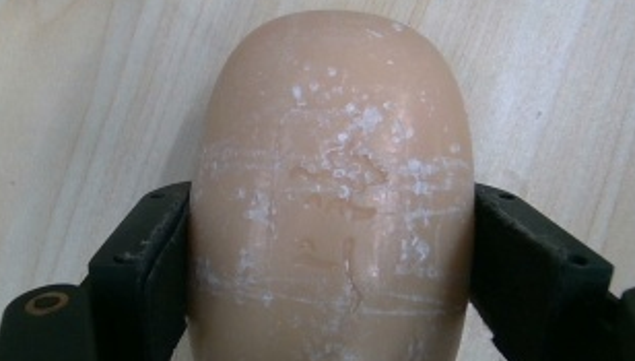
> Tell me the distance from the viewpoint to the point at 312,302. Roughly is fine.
72 mm
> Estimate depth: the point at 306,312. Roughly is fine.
72 mm
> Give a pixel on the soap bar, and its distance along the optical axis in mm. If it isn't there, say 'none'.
335,217, 73 mm
